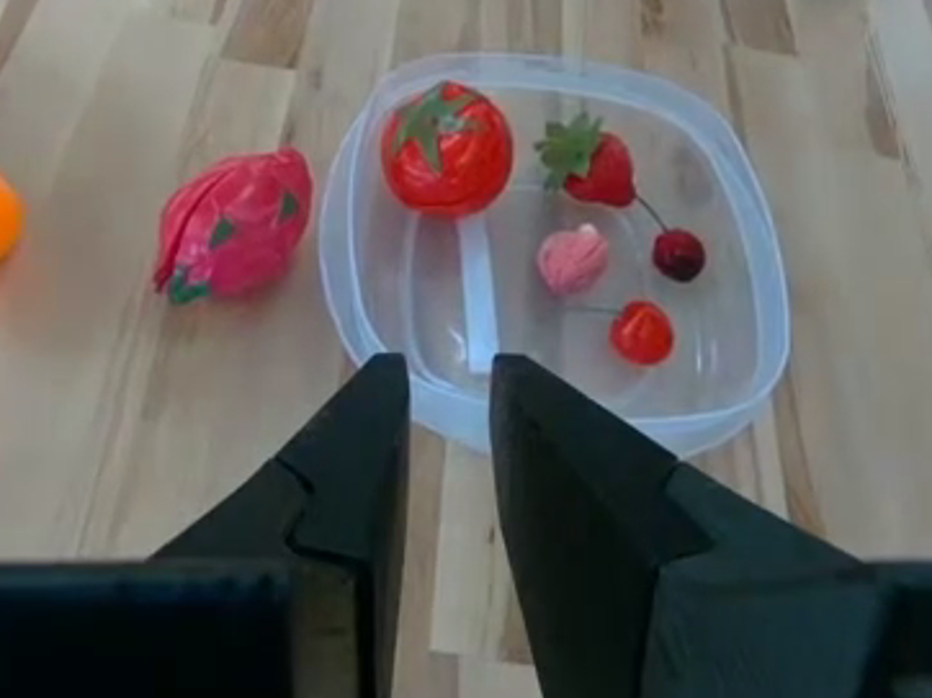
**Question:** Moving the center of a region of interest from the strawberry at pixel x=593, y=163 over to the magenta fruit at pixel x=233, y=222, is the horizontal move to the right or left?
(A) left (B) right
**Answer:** (A)

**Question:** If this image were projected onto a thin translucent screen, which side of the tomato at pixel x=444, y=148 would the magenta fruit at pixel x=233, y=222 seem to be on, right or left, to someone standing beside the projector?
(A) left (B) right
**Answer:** (A)

